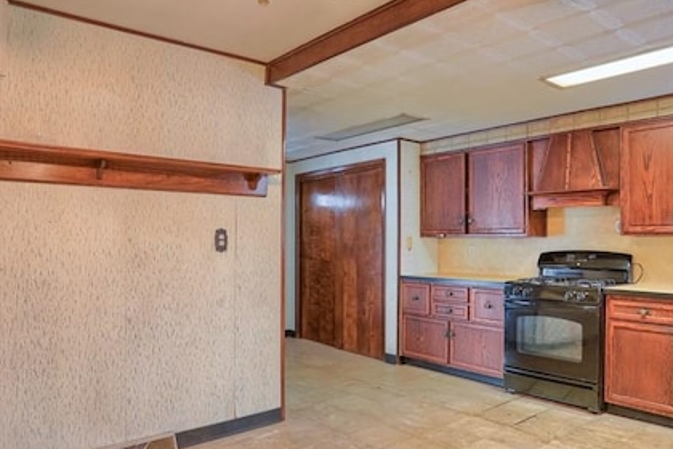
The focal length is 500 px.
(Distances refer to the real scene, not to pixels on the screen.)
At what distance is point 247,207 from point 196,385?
1201 mm

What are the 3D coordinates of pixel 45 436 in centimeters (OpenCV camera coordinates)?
(-155, 113, 262)

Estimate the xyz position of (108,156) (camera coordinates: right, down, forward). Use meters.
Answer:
(-1.25, -0.37, 2.73)

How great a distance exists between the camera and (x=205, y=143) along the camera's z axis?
10.6ft

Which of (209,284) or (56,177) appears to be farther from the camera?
(209,284)

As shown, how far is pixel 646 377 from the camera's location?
3.53 meters

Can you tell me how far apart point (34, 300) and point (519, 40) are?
2950 millimetres

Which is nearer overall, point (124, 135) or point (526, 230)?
point (124, 135)

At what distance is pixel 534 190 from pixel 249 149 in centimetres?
265

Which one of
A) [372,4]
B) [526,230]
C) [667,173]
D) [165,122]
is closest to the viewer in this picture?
[372,4]

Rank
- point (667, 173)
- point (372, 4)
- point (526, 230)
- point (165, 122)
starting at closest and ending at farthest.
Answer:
point (372, 4)
point (165, 122)
point (667, 173)
point (526, 230)

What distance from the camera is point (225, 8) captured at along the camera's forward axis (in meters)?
2.64

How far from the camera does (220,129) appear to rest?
3297 millimetres

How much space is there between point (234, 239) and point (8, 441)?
5.38 ft

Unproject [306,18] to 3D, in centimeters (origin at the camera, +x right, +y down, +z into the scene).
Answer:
(-16, -112, 274)

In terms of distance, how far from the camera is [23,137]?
8.52 ft

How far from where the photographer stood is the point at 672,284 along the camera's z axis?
153 inches

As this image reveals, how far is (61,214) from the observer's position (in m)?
2.69

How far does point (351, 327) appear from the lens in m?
5.82

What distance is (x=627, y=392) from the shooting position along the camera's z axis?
3.63 metres

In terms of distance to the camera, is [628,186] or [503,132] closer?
[628,186]

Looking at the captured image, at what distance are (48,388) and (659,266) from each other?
4.41 metres

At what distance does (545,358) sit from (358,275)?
2300 mm
